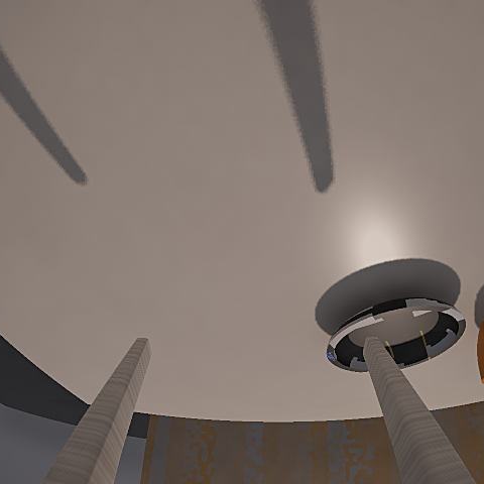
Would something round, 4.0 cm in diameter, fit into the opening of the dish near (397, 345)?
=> Yes
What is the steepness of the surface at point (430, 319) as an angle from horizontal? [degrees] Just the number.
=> 0
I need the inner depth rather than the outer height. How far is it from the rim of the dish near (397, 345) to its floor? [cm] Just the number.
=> 1.1
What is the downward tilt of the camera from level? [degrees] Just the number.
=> 43
